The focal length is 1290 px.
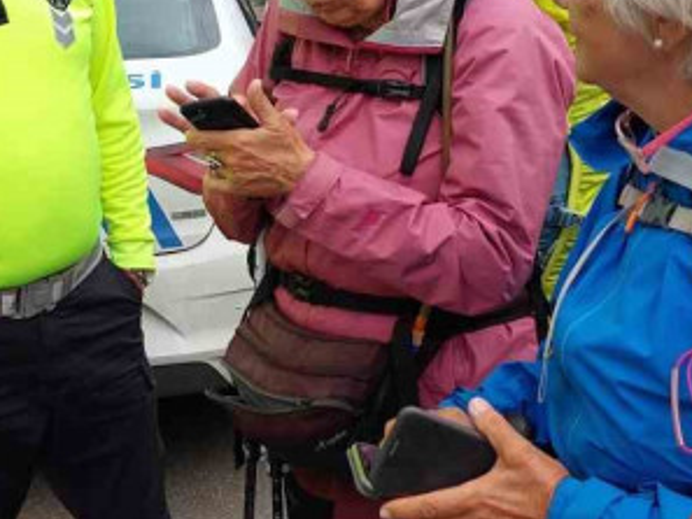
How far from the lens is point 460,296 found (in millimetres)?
2212

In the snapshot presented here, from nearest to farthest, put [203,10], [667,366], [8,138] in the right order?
[667,366], [8,138], [203,10]

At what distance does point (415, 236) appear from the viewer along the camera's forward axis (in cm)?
212

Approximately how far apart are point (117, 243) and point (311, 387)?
0.67 metres

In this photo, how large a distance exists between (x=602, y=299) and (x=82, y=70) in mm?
1382

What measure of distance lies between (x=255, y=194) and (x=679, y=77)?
2.84 ft

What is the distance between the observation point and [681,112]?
1.58 meters

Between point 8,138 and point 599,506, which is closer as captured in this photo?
point 599,506

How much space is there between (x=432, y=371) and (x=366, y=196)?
375 mm

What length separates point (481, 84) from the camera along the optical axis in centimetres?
220

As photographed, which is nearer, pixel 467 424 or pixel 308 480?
pixel 467 424

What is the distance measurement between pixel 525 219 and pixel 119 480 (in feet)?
3.41

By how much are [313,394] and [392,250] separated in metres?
0.35

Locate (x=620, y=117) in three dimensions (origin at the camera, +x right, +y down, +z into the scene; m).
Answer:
(0.36, -0.19, 1.76)

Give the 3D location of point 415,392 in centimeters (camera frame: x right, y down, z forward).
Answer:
(12, 23, 231)

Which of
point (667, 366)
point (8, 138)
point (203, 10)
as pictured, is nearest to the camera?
point (667, 366)

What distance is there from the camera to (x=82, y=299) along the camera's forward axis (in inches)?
101

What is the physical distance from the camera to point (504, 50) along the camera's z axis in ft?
7.25

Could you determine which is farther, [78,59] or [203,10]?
[203,10]

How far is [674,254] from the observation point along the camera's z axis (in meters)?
1.49

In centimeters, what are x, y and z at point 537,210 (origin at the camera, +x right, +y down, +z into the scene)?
(32, -8, 222)

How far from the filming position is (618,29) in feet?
5.12

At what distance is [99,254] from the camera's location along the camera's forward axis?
105 inches
